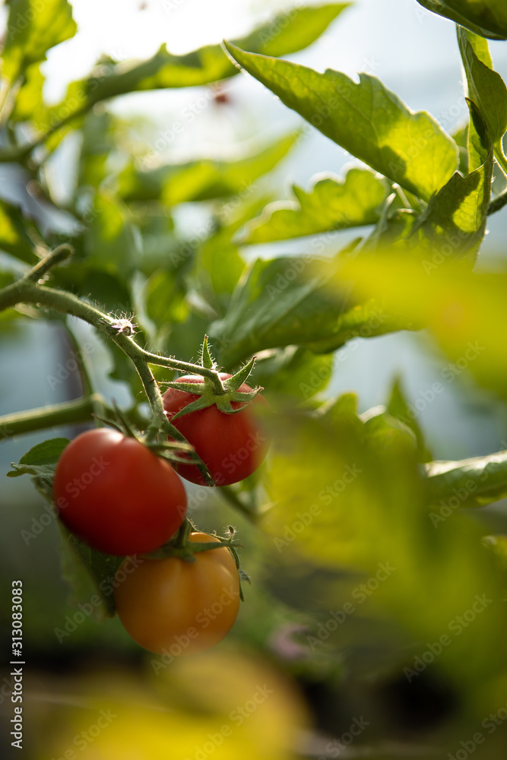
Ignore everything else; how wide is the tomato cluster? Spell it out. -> two inches
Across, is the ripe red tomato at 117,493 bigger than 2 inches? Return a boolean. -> false
